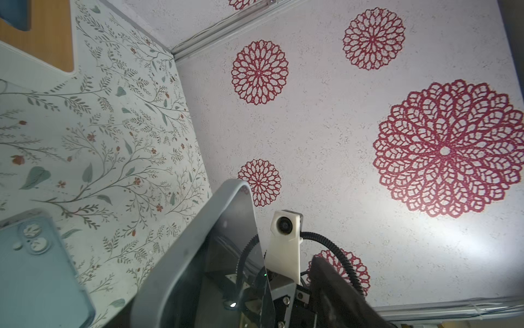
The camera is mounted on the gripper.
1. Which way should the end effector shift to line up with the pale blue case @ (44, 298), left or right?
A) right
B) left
B) left
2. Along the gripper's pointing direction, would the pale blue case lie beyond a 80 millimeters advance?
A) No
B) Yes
A) No
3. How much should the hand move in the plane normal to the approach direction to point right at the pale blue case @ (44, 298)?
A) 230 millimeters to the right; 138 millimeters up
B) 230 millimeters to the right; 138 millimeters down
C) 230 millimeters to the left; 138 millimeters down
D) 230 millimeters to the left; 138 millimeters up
C) 230 millimeters to the left; 138 millimeters down
